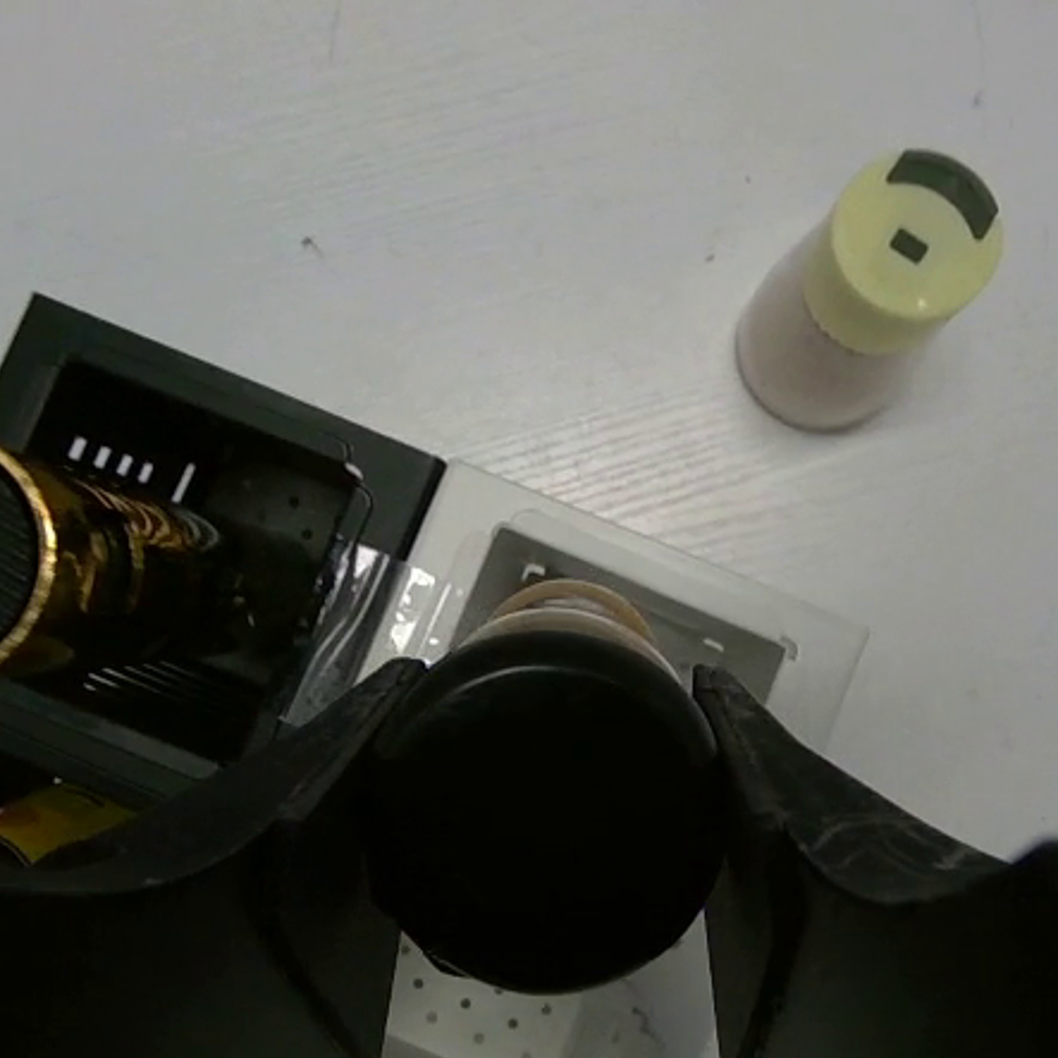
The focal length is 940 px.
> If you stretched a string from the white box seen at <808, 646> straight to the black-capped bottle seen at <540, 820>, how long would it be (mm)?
128 millimetres
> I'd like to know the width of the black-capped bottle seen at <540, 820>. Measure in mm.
41 millimetres
